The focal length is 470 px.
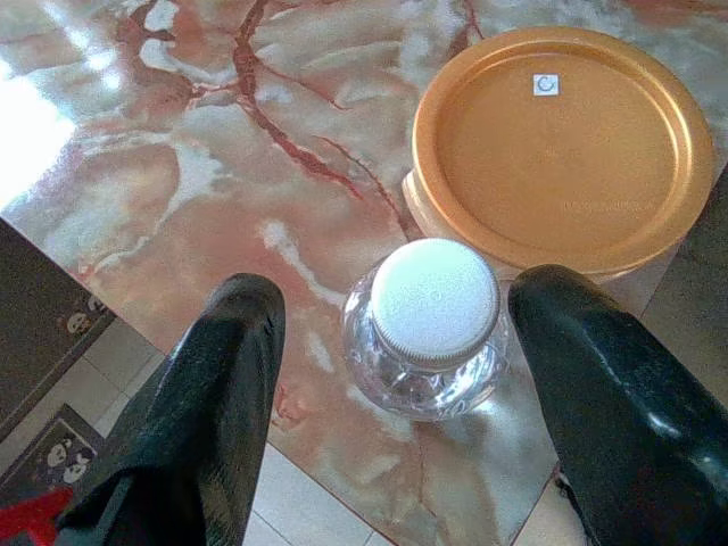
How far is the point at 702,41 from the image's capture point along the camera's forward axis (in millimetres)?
274

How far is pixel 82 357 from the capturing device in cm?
95.6

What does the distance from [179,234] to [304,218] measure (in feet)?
0.228

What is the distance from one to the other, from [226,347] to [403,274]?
0.044 m

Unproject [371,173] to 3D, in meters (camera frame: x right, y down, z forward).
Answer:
(0.002, -0.055, 0.259)

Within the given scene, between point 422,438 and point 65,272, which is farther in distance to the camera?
point 65,272

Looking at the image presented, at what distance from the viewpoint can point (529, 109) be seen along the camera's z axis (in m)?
0.213

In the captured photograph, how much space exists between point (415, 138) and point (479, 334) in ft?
0.417

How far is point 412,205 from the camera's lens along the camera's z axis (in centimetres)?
20.7

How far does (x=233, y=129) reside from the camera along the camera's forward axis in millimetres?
275

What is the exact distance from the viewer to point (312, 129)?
0.888ft

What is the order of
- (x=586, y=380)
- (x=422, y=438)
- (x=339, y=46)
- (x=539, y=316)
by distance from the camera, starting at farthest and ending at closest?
(x=339, y=46), (x=422, y=438), (x=539, y=316), (x=586, y=380)

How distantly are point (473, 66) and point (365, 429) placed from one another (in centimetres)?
17.4

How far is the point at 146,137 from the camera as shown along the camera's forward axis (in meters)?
0.278

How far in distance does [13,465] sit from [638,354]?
3.813ft

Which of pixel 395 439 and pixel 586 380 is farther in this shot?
pixel 395 439

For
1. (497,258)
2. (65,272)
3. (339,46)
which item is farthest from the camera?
(339,46)

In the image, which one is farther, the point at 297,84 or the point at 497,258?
the point at 297,84

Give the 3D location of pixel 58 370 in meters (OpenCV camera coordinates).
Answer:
(-0.642, 0.205, 0.950)

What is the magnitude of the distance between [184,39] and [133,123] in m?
0.070

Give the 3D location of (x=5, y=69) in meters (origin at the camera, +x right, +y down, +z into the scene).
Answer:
(-0.242, -0.135, 0.307)

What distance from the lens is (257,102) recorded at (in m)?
0.281

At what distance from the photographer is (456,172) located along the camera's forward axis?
0.657 feet
